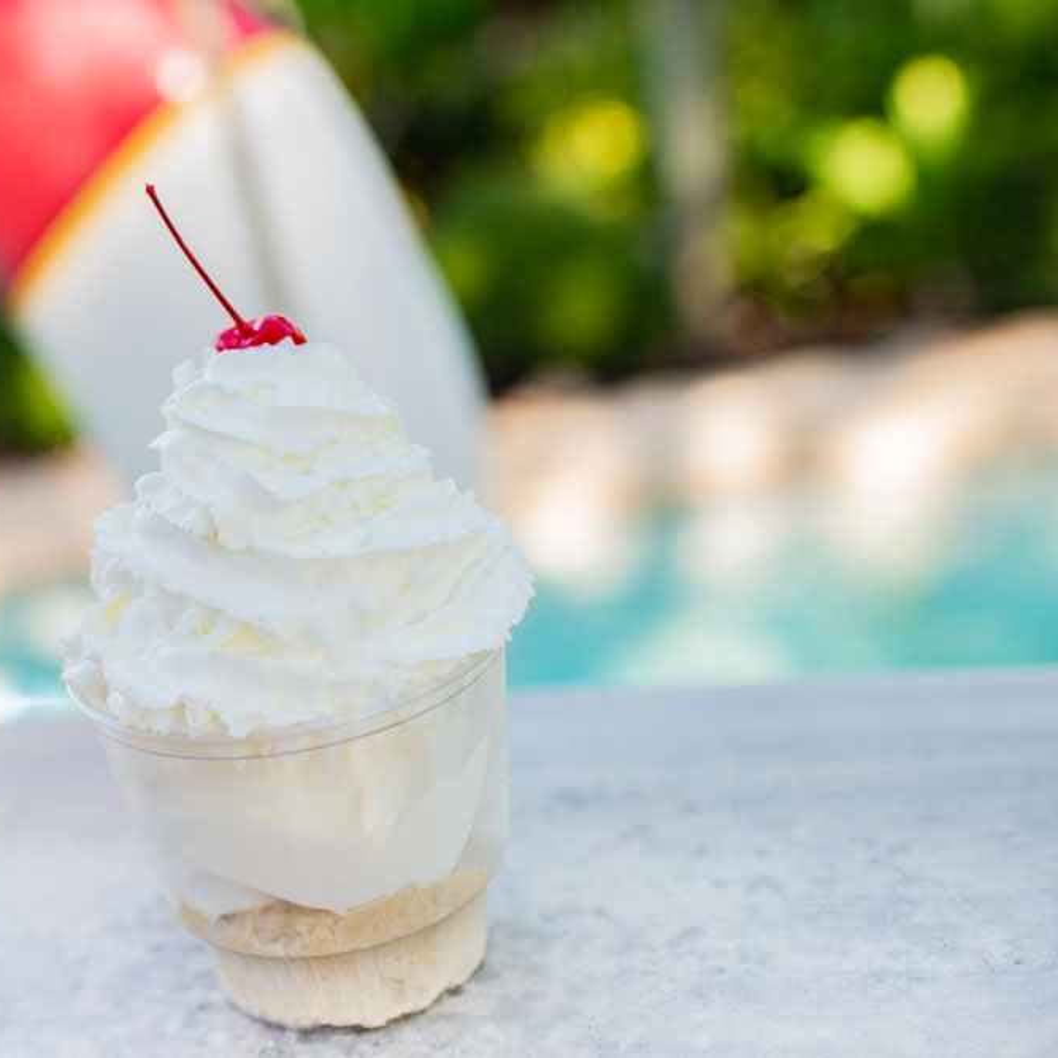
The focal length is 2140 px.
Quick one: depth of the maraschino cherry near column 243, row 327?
About 48.5 cm

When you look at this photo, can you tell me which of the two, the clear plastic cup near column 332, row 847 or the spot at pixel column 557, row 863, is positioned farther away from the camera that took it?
The spot at pixel column 557, row 863

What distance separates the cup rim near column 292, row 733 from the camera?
About 44.3 cm

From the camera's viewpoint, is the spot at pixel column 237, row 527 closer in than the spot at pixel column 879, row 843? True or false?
True

